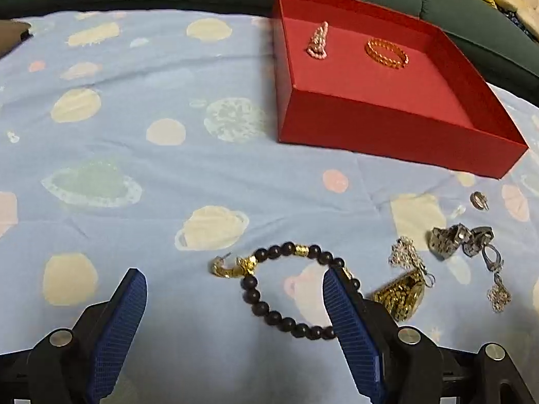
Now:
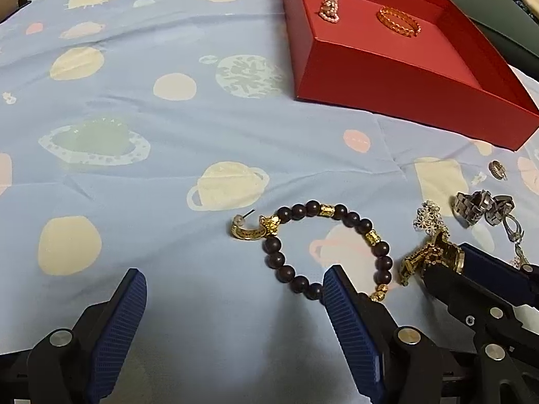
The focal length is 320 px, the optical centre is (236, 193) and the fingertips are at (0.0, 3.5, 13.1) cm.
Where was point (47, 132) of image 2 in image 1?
[48, 173]
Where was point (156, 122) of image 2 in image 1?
[148, 167]
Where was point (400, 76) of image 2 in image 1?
[380, 116]
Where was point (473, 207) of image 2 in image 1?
[447, 242]
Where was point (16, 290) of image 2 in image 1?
[23, 316]
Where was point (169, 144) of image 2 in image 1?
[159, 188]
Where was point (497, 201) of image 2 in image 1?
[474, 233]
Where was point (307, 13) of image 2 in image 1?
[289, 59]
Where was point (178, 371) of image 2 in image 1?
[164, 391]
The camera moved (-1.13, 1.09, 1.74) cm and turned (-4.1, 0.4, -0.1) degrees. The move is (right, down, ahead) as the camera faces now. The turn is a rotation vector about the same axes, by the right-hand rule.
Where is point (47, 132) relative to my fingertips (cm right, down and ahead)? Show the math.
Same point in image 1: (48, 173)
Lens distortion: too large to triangulate
Depth ≈ 17.3 cm
Right of the camera ≈ -11.9 cm
Down from the camera ≈ -3.9 cm
From the fingertips = (right, down, depth) - fingertips = (-11.9, -3.9, 17.3) - (0.0, 3.5, 13.1) = (-11.9, -7.4, 4.2) cm
Would the fingertips close on that exact spot? no
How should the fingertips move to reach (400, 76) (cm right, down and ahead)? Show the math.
Same point in image 1: (380, 116)
Lens distortion: too large to triangulate
Depth ≈ 17.8 cm
Right of the camera ≈ 10.7 cm
Down from the camera ≈ -7.6 cm
From the fingertips = (right, down, depth) - fingertips = (10.7, -7.6, 17.8) - (0.0, 3.5, 13.1) = (10.7, -11.1, 4.7) cm
Would the fingertips close on that exact spot? no
